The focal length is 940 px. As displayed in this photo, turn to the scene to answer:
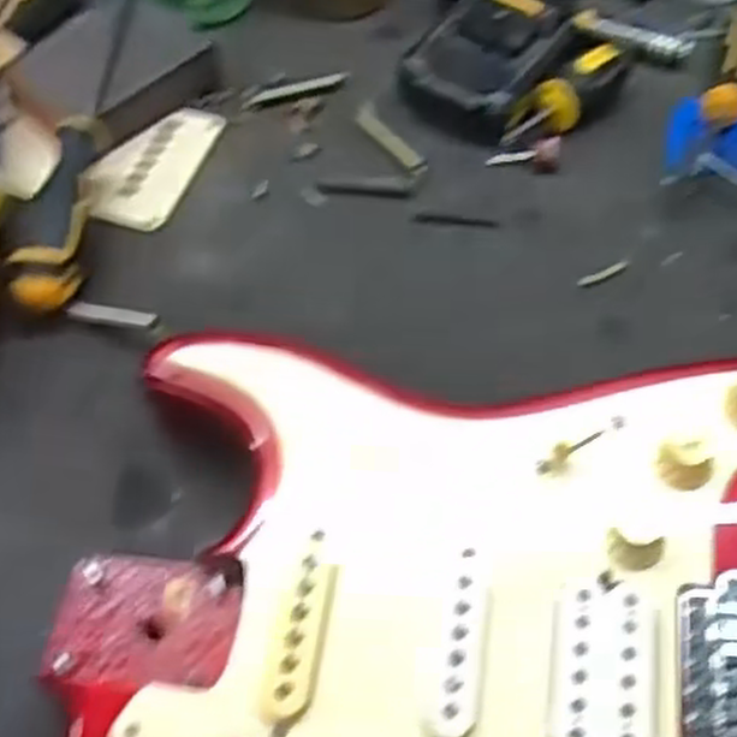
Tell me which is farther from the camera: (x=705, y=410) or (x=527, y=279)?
(x=527, y=279)

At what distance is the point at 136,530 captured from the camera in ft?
1.409

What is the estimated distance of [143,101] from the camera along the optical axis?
0.557 metres

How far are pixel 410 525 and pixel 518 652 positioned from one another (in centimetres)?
6.9

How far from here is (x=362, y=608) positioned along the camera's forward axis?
350mm

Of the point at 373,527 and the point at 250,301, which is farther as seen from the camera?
the point at 250,301

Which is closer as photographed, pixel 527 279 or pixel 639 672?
pixel 639 672

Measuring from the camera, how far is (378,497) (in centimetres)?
38.6

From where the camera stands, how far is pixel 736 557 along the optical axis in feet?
1.193

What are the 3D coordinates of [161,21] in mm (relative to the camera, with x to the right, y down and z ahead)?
(-119, -201, 589)

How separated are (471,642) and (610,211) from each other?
0.285 meters

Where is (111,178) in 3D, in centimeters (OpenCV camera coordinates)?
(-14.1, -10.3, 55.0)

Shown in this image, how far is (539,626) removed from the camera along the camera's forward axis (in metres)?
0.341

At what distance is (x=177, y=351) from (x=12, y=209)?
5.82 inches

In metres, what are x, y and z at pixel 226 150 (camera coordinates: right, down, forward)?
(-0.080, -0.123, 0.566)

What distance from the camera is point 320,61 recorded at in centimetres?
61.5

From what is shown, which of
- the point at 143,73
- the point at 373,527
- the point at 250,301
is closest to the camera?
the point at 373,527

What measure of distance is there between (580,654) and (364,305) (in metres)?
0.235

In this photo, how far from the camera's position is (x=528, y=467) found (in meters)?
0.390

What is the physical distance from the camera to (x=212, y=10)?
2.092ft

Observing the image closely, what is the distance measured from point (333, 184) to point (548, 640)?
0.303m

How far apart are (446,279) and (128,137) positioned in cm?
19.6

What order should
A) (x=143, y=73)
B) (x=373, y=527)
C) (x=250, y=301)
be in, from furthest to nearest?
1. (x=143, y=73)
2. (x=250, y=301)
3. (x=373, y=527)
